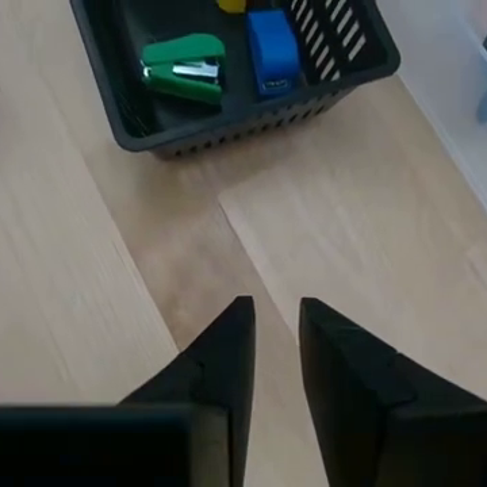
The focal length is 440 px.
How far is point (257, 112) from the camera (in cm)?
16.5
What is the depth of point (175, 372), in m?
0.067
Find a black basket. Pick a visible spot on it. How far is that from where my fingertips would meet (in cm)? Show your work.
Where the fingertips would meet: pixel (282, 316), depth ≈ 10.9 cm
Black basket: pixel (133, 129), depth ≈ 16.9 cm
Forward = object depth - fingertip depth = 16.9 - 10.9 = 6.0 cm
Right of the fingertips ≈ -5.2 cm
Down from the fingertips ≈ -6.2 cm
Total distance = √(forward² + right² + down²) = √(6.0² + (-5.2)² + (-6.2)²) = 10.1 cm
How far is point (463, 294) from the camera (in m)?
0.205
